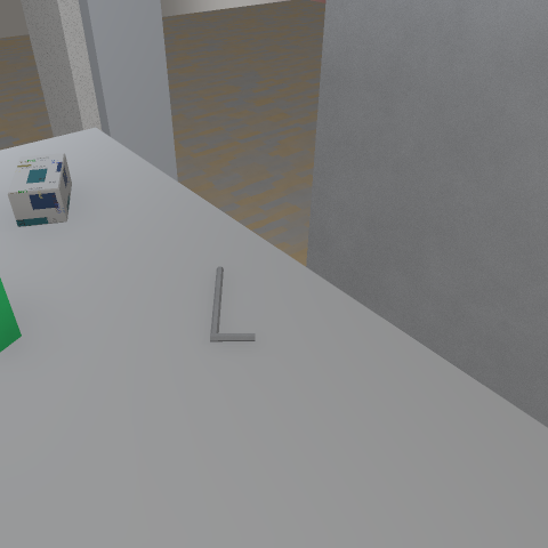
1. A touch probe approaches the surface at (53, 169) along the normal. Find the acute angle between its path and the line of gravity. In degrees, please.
0 degrees.
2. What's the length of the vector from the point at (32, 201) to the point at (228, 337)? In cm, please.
18.4 cm.
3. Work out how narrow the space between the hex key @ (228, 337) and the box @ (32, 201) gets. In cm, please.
12.6 cm.
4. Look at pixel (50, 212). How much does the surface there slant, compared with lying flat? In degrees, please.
90 degrees.
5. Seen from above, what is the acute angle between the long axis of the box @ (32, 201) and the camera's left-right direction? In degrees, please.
75 degrees.
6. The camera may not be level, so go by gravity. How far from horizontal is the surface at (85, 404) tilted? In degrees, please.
0 degrees.
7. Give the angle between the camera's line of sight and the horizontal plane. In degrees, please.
37 degrees.
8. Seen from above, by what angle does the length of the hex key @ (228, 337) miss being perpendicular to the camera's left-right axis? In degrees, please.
3 degrees.
